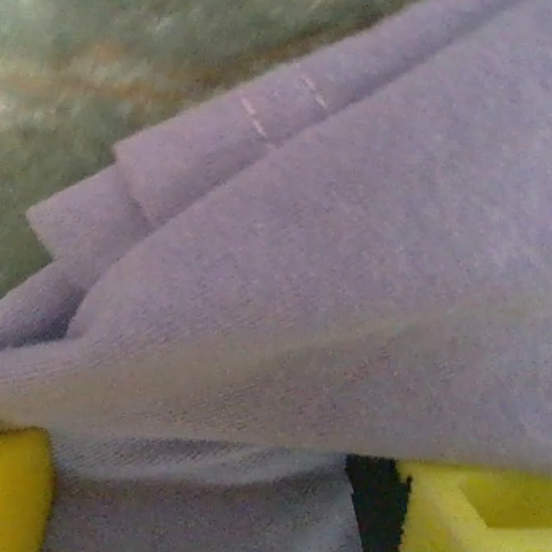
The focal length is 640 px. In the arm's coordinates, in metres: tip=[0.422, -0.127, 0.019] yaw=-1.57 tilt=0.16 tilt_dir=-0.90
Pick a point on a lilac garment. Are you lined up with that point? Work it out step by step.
Lilac garment: at (431, 241)
Going straight down, the gripper lands at: (200, 441)
Error right in the picture ~ 0.024 m
Error up in the picture ~ 0.037 m
Picture right, in the arm's axes = (cos(yaw), sin(yaw)) = (cos(-1.57), sin(-1.57)) = (0.001, -1.000)
Picture up, in the arm's axes = (-sin(yaw), cos(yaw)) = (1.000, 0.001)
Move = error right * picture right + error up * picture up = 0.024 * (0.001, -1.000) + 0.037 * (1.000, 0.001) = (0.037, -0.024) m
Goal = tip + move = (0.422, -0.127) + (0.037, -0.024) = (0.459, -0.151) m
Length of the move = sqrt(0.037**2 + (-0.024)**2) = 0.044 m
Lined up (within 0.02 m)? 0.044 >= 0.02, so no
